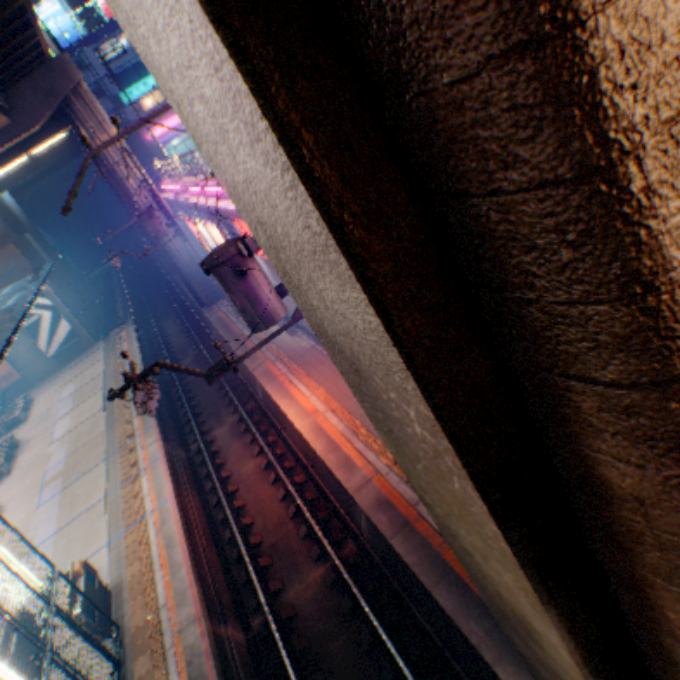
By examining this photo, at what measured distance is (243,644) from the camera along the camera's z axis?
1336cm

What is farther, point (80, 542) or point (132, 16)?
point (80, 542)

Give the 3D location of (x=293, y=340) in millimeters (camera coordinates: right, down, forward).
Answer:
(-2070, -25, 23257)

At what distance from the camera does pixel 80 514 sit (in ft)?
65.5

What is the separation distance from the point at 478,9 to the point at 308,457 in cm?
1715

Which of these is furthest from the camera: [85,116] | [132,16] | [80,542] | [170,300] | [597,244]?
[170,300]

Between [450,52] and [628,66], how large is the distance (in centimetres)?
46

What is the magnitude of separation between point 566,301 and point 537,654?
12.2ft

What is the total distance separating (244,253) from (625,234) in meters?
8.17

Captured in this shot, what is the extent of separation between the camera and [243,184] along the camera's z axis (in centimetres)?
282

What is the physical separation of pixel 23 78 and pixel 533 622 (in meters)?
32.8

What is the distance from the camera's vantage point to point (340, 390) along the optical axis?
18.2 m

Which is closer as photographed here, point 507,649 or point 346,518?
point 507,649

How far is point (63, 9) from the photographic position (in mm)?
53031

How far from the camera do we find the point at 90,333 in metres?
40.1

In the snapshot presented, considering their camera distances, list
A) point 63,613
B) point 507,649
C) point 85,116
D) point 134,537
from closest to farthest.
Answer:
point 507,649 < point 63,613 < point 134,537 < point 85,116

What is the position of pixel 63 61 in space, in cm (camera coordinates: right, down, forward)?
(-1406, -1408, 2650)

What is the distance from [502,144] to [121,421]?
86.7 ft

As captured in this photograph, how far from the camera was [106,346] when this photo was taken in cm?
3811

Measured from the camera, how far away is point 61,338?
126 ft

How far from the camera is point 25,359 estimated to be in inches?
1519

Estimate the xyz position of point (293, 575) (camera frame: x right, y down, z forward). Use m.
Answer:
(-1.28, 6.06, 14.50)

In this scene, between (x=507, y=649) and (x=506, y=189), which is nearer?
(x=506, y=189)
